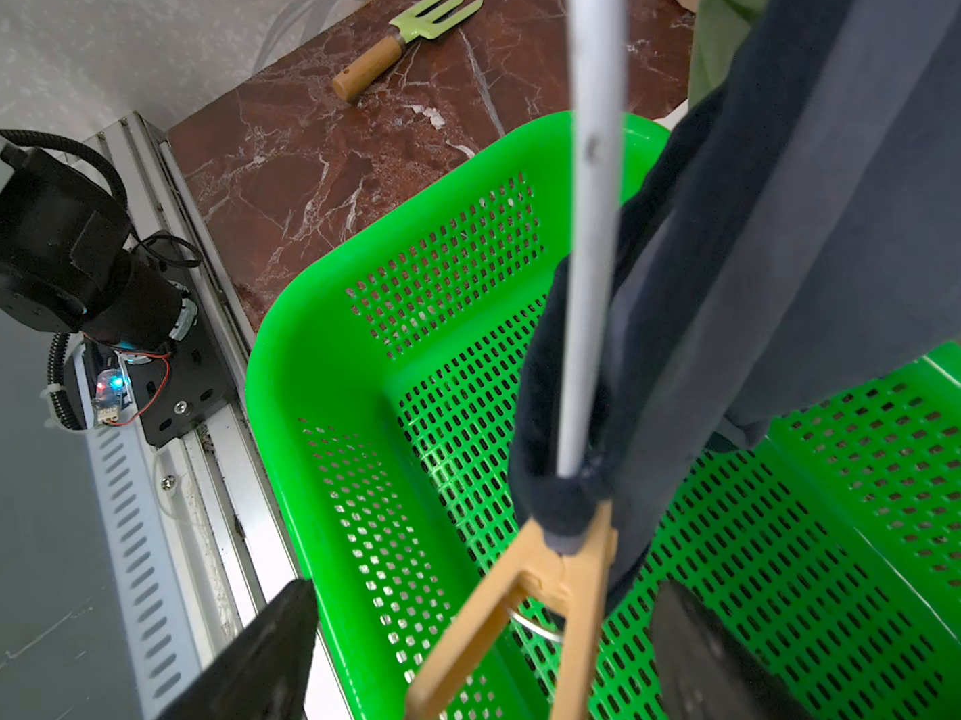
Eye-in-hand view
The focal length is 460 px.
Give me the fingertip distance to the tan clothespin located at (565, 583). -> 1.8 centimetres
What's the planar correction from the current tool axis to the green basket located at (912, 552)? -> 20.8 centimetres right; 9.6 centimetres down
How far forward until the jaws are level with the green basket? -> 9.4 centimetres
